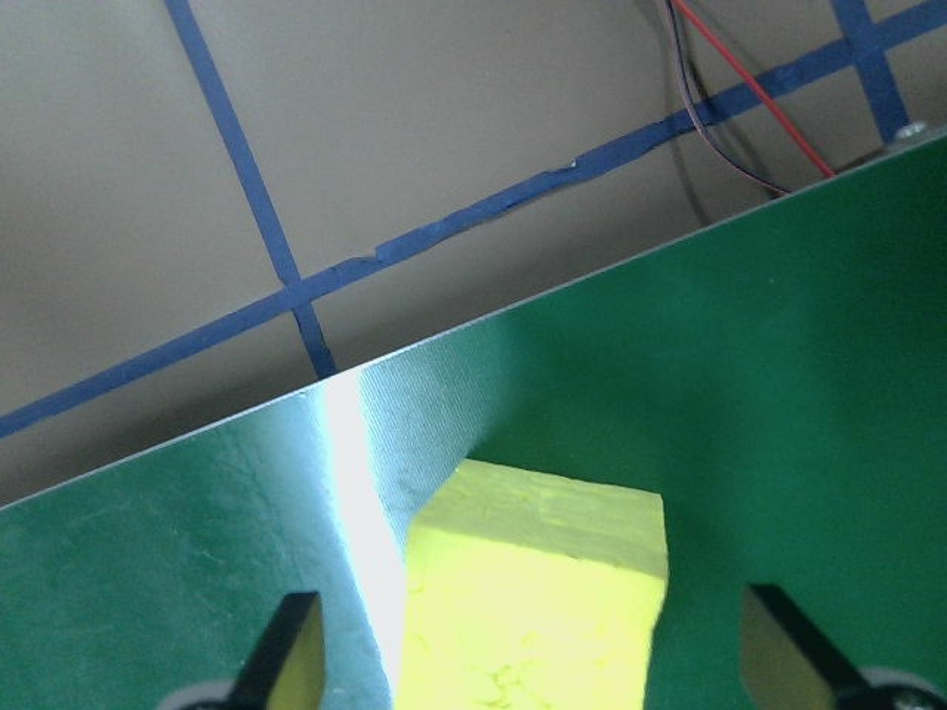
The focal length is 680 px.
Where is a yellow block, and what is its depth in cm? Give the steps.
Location: (537, 570)
Endpoints: (409, 583), (661, 602)
Apparent size = √((661 - 409)² + (602 - 583)²) = 253 px
Real size ≈ 6.2 cm
Distance = focal length · real size / apparent size = 680 · 6.2 / 253 = 16.7 cm
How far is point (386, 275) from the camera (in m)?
0.289
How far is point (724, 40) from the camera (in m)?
0.248
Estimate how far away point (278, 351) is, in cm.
30.5
